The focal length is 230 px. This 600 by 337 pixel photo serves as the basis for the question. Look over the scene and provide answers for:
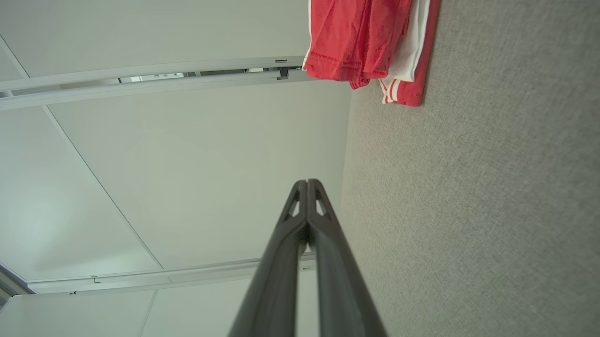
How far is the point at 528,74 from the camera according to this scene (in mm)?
118

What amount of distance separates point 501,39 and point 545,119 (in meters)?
0.052

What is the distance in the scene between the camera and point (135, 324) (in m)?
1.000

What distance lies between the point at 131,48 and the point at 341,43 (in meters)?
0.619

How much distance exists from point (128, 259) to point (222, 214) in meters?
0.499

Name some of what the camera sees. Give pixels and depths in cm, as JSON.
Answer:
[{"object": "garment", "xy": [365, 41], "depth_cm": 19.8}]

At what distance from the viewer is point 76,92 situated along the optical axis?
61.2cm

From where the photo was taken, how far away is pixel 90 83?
61.2 centimetres

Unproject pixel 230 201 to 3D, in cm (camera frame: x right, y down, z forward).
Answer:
(-27.0, 13.0, 92.0)

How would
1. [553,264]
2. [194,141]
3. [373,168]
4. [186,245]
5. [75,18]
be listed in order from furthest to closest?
[186,245]
[194,141]
[75,18]
[373,168]
[553,264]

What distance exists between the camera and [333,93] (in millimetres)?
759

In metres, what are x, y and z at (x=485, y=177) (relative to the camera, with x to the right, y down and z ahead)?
(0.121, 0.006, 0.150)

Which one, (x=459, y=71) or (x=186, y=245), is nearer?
(x=459, y=71)

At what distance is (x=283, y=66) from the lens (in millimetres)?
674

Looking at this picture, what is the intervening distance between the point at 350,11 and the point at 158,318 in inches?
52.57

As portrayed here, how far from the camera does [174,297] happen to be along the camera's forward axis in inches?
43.03

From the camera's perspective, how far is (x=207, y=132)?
0.751 metres

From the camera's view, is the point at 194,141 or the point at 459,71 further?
the point at 194,141
